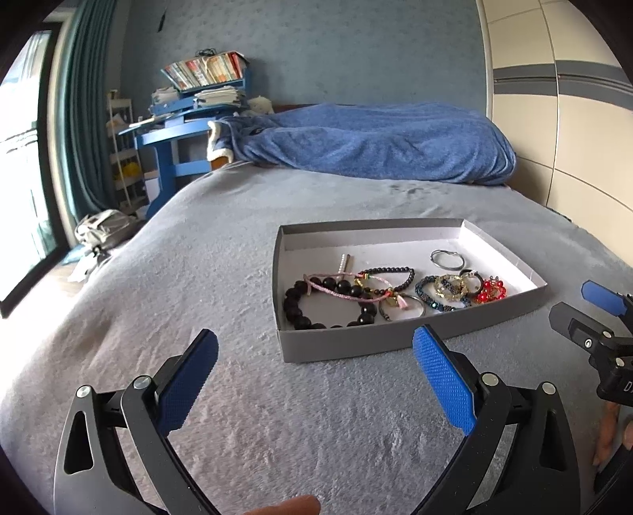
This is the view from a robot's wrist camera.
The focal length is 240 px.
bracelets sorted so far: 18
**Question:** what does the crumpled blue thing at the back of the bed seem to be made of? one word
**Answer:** fabric

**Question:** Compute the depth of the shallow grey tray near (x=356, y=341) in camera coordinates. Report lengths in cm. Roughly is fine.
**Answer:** 16 centimeters

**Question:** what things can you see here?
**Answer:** bracelets, a shallow box, a bed, a blanket, books, a desk, a curtain, gripper fingers

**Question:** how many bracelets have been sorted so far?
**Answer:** 18 bracelets have been sorted so far.

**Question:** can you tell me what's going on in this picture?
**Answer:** a shallow grey box of bracelets sits on a grey-covered bed in a bedroom, with black and blue gripper fingers reaching in from the edges.

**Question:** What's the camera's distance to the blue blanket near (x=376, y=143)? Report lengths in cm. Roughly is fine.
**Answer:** 88 centimeters

